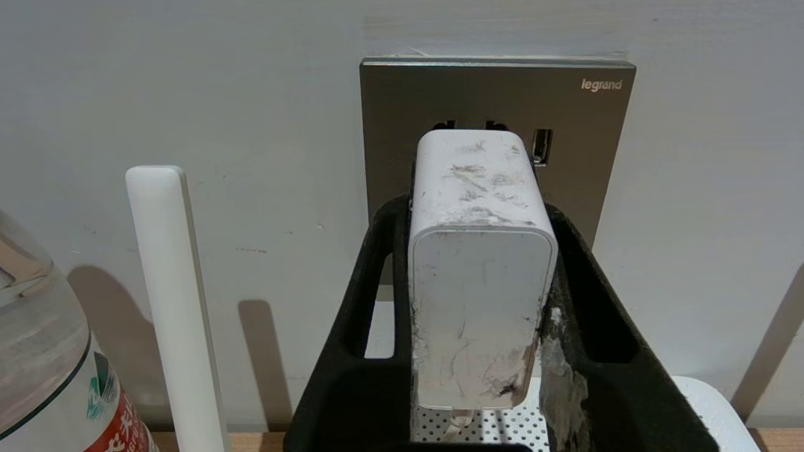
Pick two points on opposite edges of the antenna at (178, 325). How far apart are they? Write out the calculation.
True size ~ 1.4 cm
Endpoints: (155, 330), (208, 320)
Apparent size = sqrt((208 - 155)**2 + (330 - 320)**2) = 54 px
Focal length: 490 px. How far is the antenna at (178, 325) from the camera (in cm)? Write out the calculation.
Distance = focal length * true size / apparent size = 490 * 1.4 / 54 = 12.7 cm
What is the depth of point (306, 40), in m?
0.15
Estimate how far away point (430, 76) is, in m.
0.15
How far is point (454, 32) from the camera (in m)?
0.15
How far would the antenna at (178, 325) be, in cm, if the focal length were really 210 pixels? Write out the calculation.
Distance = focal length * true size / apparent size = 210 * 1.4 / 54 = 5.4 cm
